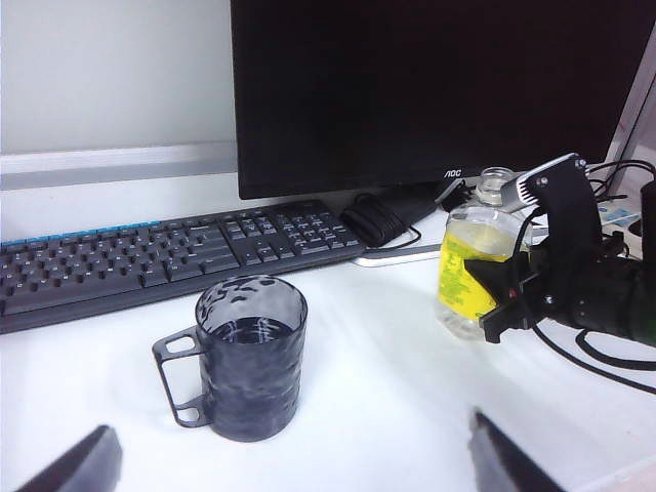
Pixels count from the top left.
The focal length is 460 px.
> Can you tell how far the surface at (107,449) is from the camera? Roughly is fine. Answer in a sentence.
It's about 90 mm away.
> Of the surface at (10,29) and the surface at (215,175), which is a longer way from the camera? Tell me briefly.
the surface at (215,175)
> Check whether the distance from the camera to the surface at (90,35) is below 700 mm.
yes
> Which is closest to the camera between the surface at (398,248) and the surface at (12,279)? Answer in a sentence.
The surface at (12,279) is nearer.
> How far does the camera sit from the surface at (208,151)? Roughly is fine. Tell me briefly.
Close to 551 mm.
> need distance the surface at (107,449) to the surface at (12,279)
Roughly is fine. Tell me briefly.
Roughly 435 mm.
